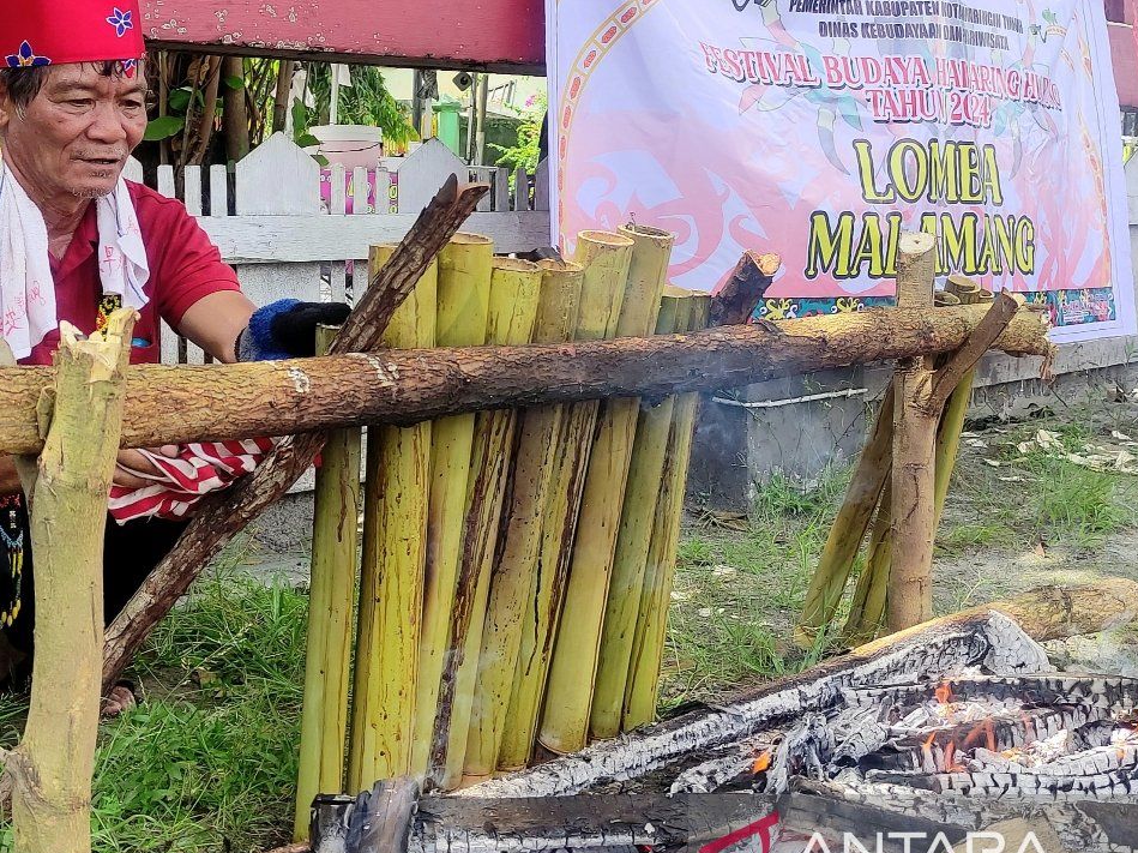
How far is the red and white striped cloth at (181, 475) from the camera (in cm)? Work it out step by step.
Endpoints: (117, 462), (270, 451)
Real span: about 29.2 cm
Span in the image = sqrt((270 - 117)^2 + (462 - 451)^2) = 153 px
Focal length: about 1320 px
Depth = focal length * real span / span in the image = 1320 * 29.2 / 153 = 251.9 cm
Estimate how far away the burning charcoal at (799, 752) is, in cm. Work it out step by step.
Endpoints: (810, 713), (781, 793)
Real span: about 16.1 cm
Span in the image = sqrt((810 - 781)^2 + (793 - 713)^2) = 85 px
Depth = focal length * real span / span in the image = 1320 * 16.1 / 85 = 250.0 cm
